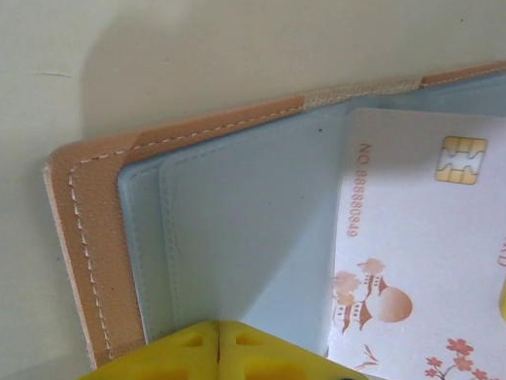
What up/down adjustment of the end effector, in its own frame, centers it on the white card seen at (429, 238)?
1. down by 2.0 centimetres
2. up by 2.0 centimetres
2
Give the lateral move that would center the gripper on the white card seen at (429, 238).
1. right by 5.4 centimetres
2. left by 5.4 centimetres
1
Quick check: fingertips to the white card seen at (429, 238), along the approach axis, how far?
1.5 centimetres
